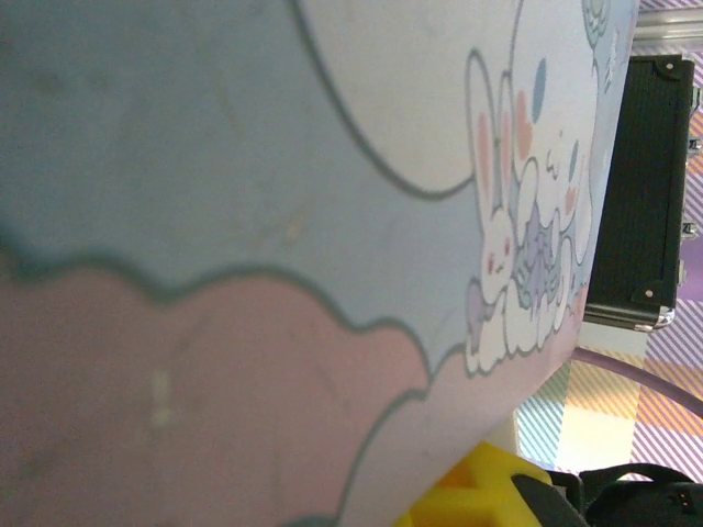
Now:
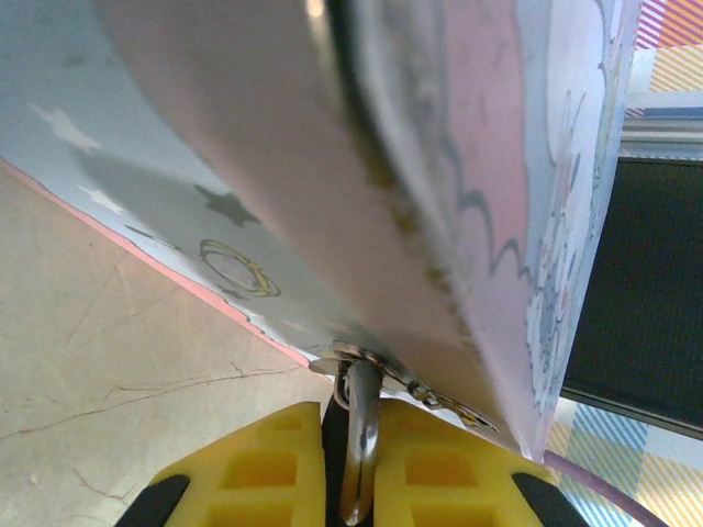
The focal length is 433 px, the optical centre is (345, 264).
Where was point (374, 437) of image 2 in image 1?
moved
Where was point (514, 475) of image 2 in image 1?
on the gripper
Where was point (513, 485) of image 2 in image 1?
on the gripper
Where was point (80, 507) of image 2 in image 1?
out of view
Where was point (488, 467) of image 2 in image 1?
on the gripper
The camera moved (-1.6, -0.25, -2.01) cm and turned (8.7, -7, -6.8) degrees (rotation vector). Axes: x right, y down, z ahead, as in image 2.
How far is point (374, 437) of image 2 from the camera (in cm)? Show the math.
Same point in image 1: it moved, so can't triangulate
Depth by eye ≈ 6.6 cm
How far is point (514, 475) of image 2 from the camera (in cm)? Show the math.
Same point in image 1: it moves with the camera, so can't triangulate
Depth by eye ≈ 6.2 cm
